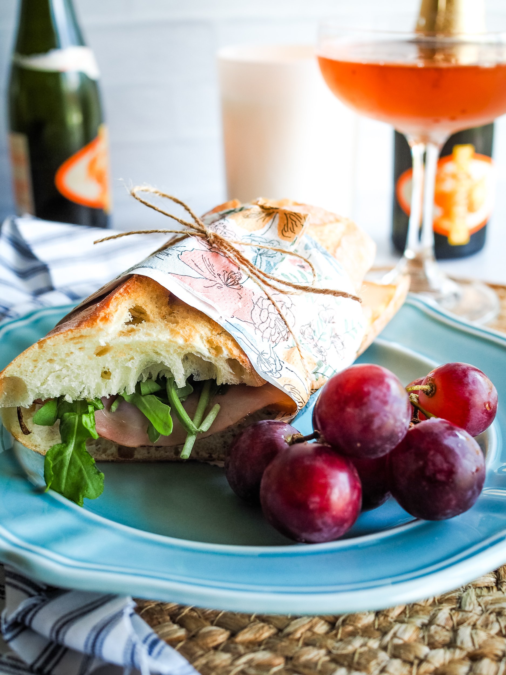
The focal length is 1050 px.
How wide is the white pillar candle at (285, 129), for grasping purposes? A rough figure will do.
7 cm
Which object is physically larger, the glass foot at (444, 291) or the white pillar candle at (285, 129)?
the white pillar candle
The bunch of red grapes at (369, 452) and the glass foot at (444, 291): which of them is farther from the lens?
the glass foot
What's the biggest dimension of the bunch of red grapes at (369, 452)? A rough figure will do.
8 cm
